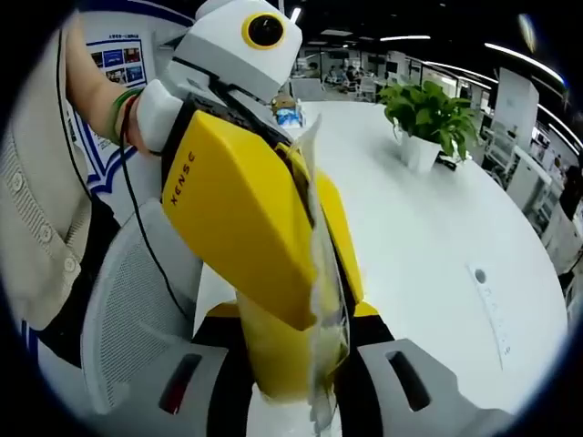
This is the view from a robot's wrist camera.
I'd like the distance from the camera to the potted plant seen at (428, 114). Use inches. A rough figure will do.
Roughly 16 inches.
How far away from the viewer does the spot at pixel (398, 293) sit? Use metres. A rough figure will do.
Estimated at 0.29 metres.
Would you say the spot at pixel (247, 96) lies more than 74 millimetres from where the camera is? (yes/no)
yes
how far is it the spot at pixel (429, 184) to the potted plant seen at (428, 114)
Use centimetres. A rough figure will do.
Around 23 centimetres.
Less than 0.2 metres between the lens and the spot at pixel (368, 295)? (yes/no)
no
